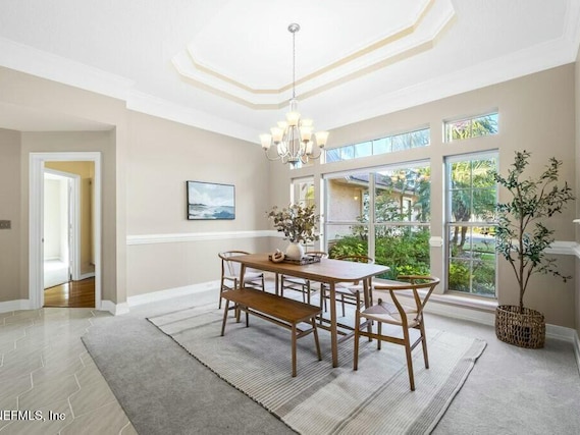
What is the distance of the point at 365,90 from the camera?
396 centimetres

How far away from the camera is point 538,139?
3075 millimetres

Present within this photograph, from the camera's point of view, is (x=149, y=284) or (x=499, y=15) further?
(x=149, y=284)

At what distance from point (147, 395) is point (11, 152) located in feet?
12.7

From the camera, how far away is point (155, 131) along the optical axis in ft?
13.5

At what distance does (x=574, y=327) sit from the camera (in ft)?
9.43

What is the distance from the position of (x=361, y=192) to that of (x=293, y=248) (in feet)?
7.10

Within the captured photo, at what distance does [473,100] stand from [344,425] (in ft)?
12.3

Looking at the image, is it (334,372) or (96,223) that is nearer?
(334,372)

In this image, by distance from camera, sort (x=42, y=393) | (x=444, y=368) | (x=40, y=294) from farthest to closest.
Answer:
1. (x=40, y=294)
2. (x=444, y=368)
3. (x=42, y=393)

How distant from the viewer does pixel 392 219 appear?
436cm

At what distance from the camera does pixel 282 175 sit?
564 centimetres

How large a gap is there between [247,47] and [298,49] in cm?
59

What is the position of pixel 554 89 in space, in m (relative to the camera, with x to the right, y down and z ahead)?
(2.74, -1.34, 3.00)

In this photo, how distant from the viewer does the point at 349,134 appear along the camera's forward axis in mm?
4634

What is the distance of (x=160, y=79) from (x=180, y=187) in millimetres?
1592

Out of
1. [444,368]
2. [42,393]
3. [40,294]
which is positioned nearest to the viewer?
[42,393]

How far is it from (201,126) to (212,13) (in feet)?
7.93

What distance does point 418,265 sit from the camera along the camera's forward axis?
4.13 meters

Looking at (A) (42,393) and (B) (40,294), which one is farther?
(B) (40,294)

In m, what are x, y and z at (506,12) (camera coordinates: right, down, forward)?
(1.91, -1.82, 2.54)

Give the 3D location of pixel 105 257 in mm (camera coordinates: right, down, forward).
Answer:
(-2563, 550, 3705)

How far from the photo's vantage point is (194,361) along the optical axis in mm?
2405
